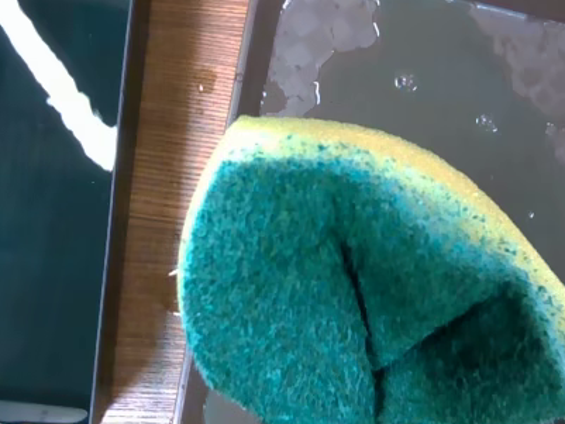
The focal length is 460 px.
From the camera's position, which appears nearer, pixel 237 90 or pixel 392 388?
pixel 392 388

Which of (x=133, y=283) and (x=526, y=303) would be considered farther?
(x=133, y=283)

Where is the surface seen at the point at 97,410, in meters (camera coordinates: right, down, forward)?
(-0.088, 0.096, 0.231)

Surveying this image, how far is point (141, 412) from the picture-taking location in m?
0.246

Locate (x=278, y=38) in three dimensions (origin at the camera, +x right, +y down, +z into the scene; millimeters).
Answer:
(-1, -87, 234)

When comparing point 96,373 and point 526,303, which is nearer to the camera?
point 526,303

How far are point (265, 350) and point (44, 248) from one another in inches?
8.08

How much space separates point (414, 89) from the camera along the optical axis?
0.760 feet

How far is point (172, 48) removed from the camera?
9.42 inches

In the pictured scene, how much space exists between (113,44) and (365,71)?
12.5cm

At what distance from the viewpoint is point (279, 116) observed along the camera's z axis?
23.6cm

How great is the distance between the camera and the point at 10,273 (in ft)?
0.798

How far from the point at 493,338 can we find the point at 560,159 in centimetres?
20.6

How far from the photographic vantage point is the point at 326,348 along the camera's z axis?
0.070 m

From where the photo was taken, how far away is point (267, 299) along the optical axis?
70mm

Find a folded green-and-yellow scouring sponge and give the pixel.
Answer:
(372, 304)

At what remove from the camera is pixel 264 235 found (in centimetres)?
6.9

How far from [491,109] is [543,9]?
59 millimetres
